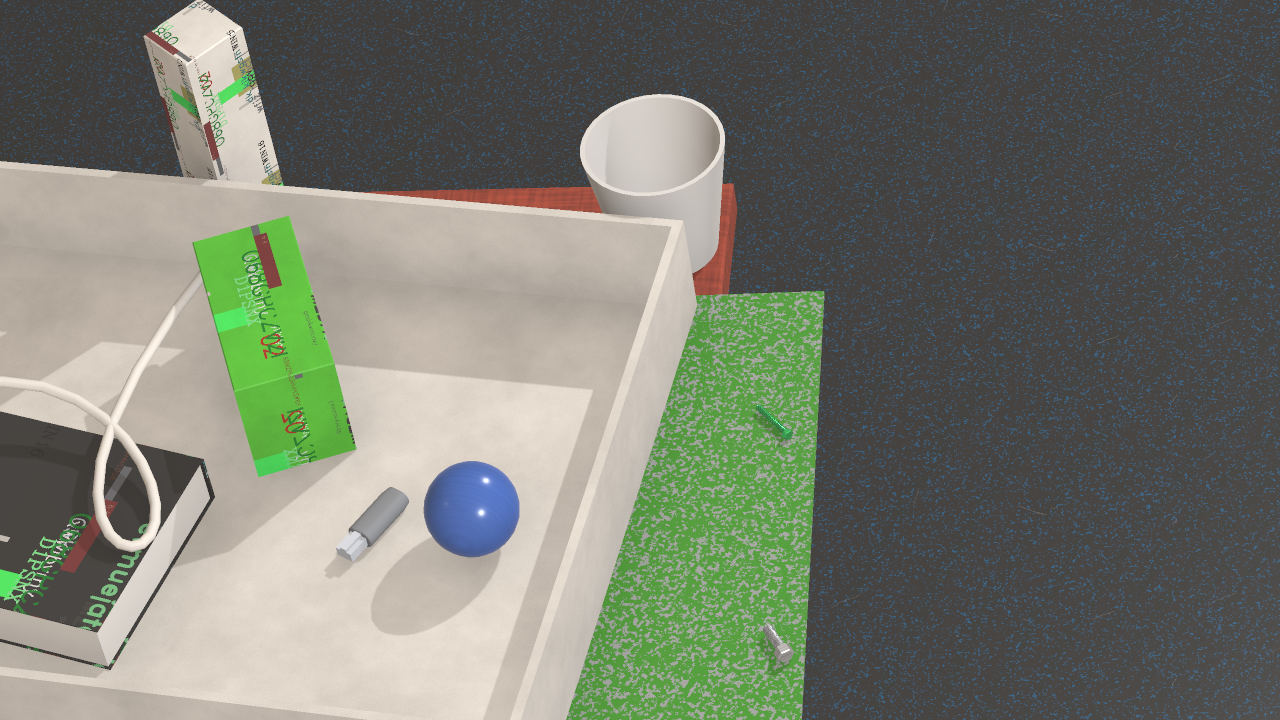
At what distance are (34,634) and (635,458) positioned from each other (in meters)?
0.369

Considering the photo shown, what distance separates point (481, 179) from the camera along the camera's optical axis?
3657 millimetres

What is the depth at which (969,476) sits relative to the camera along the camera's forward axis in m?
3.341

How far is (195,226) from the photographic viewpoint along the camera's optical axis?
2552 millimetres

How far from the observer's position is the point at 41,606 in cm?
234.6

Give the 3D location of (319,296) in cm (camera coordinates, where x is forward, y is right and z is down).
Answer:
(254.4, -20.3, -4.0)

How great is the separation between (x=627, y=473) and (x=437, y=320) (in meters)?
0.208

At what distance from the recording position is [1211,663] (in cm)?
317.6

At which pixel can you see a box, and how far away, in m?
(212,97), 2.489 m

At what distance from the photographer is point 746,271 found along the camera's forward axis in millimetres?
3535

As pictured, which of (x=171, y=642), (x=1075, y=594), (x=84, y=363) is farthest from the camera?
(x=1075, y=594)

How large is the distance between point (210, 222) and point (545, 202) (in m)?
0.216

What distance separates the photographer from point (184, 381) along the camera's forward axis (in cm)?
250.7

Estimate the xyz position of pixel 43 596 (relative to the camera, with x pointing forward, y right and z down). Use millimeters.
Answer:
(2351, -349, 138)

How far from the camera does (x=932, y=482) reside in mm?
3341

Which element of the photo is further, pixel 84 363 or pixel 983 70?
pixel 983 70

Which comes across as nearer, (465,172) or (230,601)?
(230,601)

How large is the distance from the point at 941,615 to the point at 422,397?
87.7 cm
